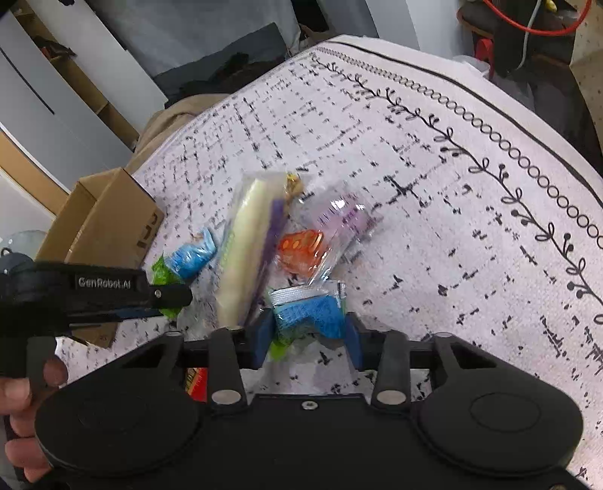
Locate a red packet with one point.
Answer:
(198, 381)

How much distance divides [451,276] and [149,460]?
167 mm

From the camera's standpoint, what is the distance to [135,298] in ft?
0.414

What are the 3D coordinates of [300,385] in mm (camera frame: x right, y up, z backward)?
(-5, -83, -156)

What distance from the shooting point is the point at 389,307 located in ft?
0.524

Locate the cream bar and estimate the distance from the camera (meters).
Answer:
(246, 248), 0.175 meters

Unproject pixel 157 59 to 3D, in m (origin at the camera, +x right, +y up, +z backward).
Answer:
(-0.976, 1.221, -1.311)

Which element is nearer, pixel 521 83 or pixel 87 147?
pixel 521 83

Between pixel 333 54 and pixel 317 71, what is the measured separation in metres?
0.052

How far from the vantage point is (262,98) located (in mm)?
371

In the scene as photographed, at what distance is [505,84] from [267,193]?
2.080ft

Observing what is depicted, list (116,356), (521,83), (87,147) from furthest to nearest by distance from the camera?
(87,147) > (521,83) > (116,356)

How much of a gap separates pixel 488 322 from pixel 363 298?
3.11 inches

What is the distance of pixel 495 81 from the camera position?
17.94 inches

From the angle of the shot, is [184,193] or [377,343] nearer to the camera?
[377,343]

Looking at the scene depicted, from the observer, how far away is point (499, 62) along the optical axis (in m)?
0.409

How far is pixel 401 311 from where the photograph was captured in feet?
0.512

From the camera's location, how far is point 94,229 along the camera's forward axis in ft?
0.768

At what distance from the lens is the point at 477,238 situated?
15.5cm
